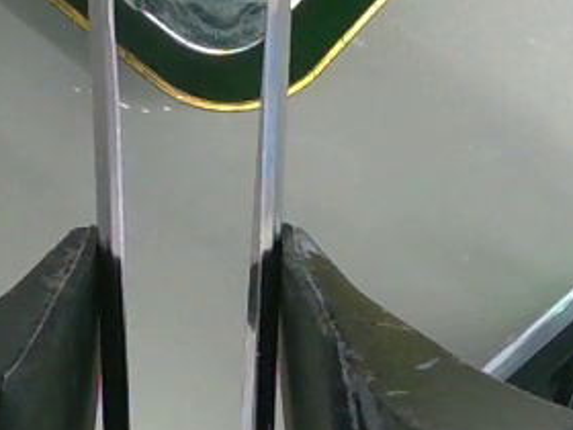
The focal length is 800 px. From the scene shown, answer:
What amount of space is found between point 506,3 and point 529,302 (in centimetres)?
10.7

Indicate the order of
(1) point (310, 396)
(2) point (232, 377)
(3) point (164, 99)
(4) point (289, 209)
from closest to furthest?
(1) point (310, 396)
(3) point (164, 99)
(4) point (289, 209)
(2) point (232, 377)

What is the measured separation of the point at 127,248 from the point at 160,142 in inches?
1.41

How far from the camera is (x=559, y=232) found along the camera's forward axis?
0.927 feet

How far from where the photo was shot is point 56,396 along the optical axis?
0.10 meters

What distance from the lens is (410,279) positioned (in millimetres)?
275

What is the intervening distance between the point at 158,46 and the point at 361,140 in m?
0.07

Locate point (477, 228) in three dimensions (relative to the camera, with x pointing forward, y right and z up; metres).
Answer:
(0.273, 0.062, -0.004)

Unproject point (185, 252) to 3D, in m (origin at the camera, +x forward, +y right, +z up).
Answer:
(0.249, -0.032, -0.012)

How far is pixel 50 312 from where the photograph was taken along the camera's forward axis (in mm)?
101

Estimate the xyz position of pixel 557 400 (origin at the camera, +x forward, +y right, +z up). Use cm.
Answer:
(30.0, 9.4, -6.4)

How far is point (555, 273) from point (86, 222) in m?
0.16

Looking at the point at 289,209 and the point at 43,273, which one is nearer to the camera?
the point at 43,273

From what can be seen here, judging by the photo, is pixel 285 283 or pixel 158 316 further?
pixel 158 316

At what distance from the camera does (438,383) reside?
3.24 inches

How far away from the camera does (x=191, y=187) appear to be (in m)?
0.24

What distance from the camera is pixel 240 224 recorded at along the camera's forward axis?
24.9cm

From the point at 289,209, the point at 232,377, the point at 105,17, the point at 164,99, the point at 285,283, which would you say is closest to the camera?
the point at 285,283

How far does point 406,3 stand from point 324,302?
0.479 feet

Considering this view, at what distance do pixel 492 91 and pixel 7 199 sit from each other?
0.492 feet

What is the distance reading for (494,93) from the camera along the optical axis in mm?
252

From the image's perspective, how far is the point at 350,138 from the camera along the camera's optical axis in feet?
0.81

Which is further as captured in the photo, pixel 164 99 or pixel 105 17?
pixel 164 99
